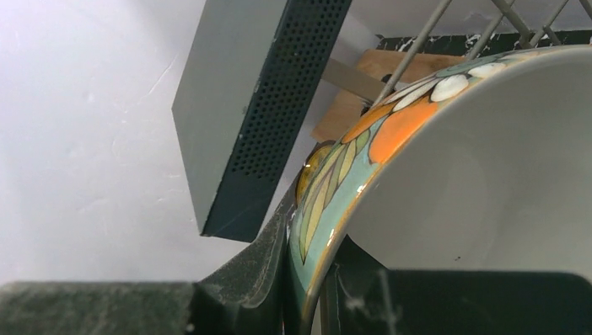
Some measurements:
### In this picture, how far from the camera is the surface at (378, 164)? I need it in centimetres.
Around 8.3 centimetres.

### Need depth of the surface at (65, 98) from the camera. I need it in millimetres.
The depth is 672 millimetres.

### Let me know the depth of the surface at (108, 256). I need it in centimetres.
That's 79.3 centimetres.

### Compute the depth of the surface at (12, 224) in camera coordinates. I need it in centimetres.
Around 71.6 centimetres.

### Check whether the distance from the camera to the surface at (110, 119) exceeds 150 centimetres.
nope

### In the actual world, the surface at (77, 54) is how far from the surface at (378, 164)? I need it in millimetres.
They're about 727 millimetres apart.

